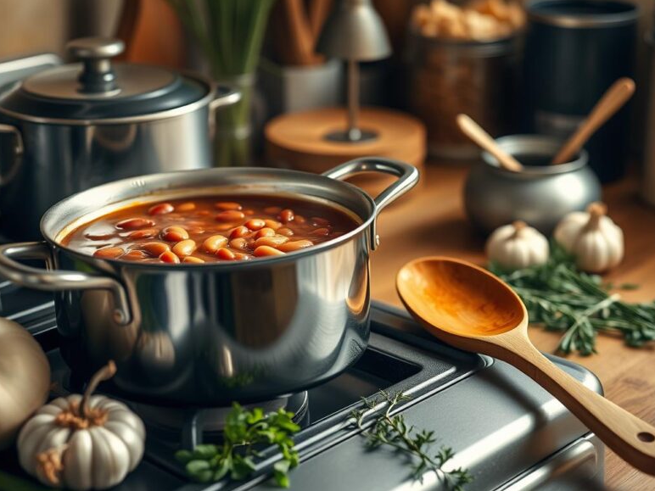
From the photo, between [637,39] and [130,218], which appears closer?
[130,218]

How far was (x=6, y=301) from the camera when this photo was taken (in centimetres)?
111

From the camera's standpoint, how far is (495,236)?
4.47ft

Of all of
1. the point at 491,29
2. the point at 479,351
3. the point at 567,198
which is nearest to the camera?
the point at 479,351

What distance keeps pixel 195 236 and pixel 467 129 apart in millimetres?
620

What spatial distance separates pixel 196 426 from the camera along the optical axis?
0.84 m

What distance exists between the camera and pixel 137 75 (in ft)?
4.12

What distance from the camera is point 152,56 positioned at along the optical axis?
161 centimetres

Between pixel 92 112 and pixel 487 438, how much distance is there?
1.85ft

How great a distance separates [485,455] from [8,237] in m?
0.65

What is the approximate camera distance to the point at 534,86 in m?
1.69

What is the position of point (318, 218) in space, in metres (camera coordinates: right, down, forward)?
(-0.01, -0.02, 0.96)

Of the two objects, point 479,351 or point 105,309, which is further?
point 479,351

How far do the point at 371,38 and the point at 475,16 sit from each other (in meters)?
0.24

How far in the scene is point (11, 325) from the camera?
821 mm

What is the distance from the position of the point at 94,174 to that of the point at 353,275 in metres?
0.43

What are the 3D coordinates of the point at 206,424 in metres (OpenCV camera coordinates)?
(-0.10, 0.15, 0.87)

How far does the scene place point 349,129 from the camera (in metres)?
1.62

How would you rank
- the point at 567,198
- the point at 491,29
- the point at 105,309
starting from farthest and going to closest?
the point at 491,29 → the point at 567,198 → the point at 105,309

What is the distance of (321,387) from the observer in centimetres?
99

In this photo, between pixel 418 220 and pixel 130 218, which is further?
pixel 418 220

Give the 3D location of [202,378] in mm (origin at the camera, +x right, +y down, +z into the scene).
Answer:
(-94, 100, 803)

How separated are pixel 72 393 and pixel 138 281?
7.9 inches
